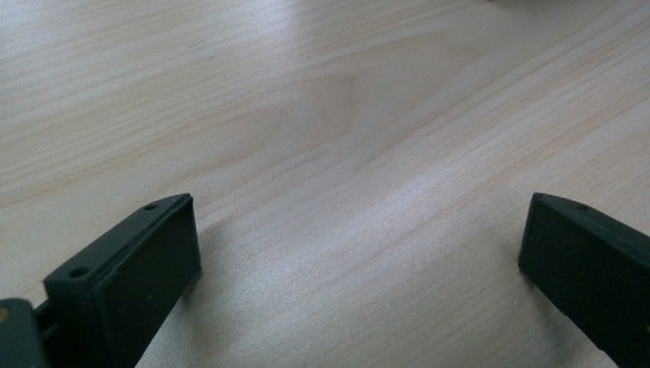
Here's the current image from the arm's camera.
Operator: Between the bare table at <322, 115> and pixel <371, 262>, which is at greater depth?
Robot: the bare table at <322, 115>
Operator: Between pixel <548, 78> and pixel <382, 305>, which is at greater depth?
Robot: pixel <548, 78>
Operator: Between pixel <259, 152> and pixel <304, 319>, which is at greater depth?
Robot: pixel <259, 152>
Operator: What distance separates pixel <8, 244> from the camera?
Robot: ~9.9 centimeters
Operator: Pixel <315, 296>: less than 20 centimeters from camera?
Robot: yes
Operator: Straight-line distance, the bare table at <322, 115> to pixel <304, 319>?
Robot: ~7.0 centimeters
